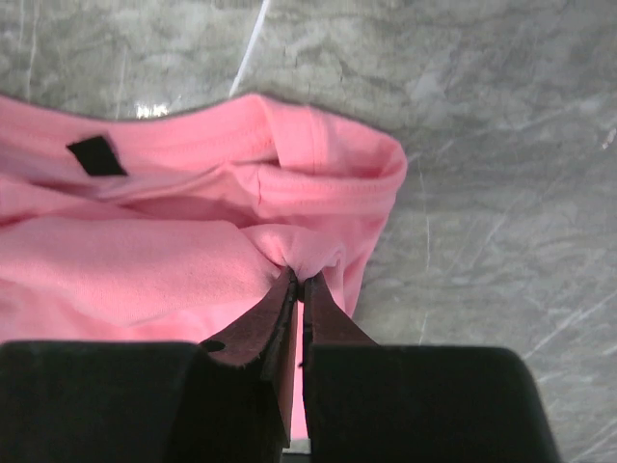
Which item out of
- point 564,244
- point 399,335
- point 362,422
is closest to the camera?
point 362,422

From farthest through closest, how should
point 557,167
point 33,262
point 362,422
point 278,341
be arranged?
1. point 557,167
2. point 33,262
3. point 278,341
4. point 362,422

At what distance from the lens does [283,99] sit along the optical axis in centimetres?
15.6

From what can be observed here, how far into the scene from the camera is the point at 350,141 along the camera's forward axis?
159 mm

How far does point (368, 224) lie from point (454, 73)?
0.071 meters

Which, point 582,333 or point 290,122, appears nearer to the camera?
point 290,122

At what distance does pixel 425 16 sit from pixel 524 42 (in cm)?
4.1

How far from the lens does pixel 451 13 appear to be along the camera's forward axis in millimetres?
139

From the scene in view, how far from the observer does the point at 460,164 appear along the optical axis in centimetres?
17.2

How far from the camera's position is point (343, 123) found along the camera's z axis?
15.7 centimetres

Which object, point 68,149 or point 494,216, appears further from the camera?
point 494,216

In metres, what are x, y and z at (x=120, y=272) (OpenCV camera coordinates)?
(-0.074, 0.016, 0.143)

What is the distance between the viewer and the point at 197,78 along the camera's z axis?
0.152 meters

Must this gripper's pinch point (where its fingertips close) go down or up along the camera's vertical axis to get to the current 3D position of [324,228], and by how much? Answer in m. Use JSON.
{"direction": "up", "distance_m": 0.019}

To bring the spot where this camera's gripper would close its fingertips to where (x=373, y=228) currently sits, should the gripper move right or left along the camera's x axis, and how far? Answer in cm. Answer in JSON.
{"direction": "right", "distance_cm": 3.1}

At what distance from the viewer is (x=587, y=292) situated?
0.706 ft

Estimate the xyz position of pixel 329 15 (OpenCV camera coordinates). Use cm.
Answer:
(0.5, -7.9, 14.0)

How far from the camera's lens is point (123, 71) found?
0.492 feet

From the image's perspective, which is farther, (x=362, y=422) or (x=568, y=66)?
(x=568, y=66)

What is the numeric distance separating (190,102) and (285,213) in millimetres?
61

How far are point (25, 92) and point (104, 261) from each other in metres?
0.079

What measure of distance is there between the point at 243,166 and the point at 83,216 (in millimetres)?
76

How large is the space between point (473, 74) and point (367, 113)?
0.044 meters

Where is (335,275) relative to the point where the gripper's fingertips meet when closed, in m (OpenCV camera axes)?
(0.014, 0.001, 0.008)

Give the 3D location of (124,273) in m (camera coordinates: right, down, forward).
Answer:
(-0.072, 0.017, 0.143)

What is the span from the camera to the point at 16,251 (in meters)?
0.144

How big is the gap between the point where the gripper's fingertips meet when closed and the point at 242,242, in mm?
27
